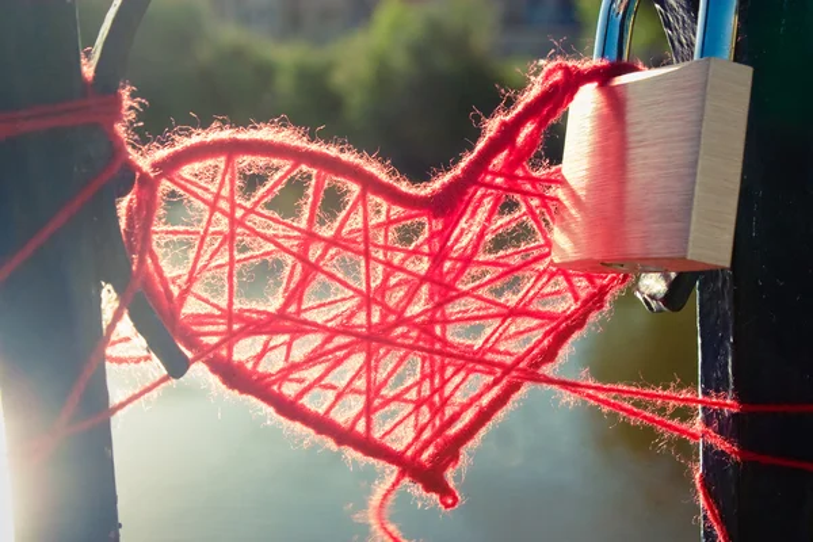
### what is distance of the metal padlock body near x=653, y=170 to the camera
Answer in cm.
23.8 cm

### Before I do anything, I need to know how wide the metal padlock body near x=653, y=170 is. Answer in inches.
1.4 in

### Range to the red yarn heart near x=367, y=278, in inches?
10.3 in

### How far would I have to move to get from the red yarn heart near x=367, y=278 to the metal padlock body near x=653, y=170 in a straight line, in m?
0.064 m

